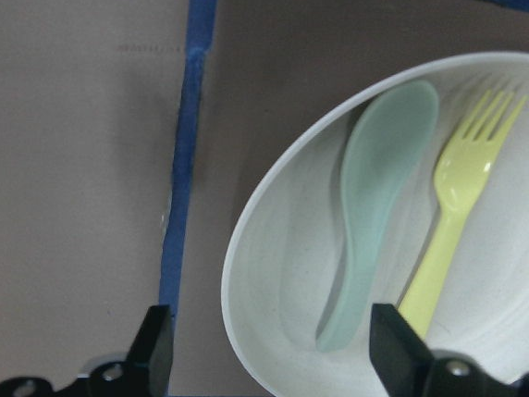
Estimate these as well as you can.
(1) The fork at pixel (468, 156) — how much sideways and how much up or down to line up?
[A] 8.8 cm to the left and 5.8 cm up [B] 8.8 cm to the right and 5.8 cm down [C] 8.8 cm to the right and 5.8 cm up [D] 8.8 cm to the left and 5.8 cm down
Solution: C
(2) left/right + up/down from the gripper's centerline to the plate at pixel (285, 252)
(Unit: cm)
Solution: 1.0 cm to the right and 0.9 cm up
(3) What's the horizontal offset of the grey-green spoon at pixel (390, 136) from the tool tip in this view?
[A] 5.4 cm to the right [B] 5.4 cm to the left
Solution: A
(4) How far should I advance the hand so its fingertips are level with the plate at pixel (285, 252)?
[A] 10.5 cm [B] 6.0 cm
Solution: B
(5) If the hand keeps moving straight where it points, how far until the fingertips are level with the grey-green spoon at pixel (390, 136)?
[A] 11.2 cm [B] 7.3 cm [C] 4.8 cm
Solution: C
(6) After a 2 cm push forward along its pointing axis, is the end effector still shy of the fork at pixel (468, 156)?
[A] Yes [B] No
Solution: A
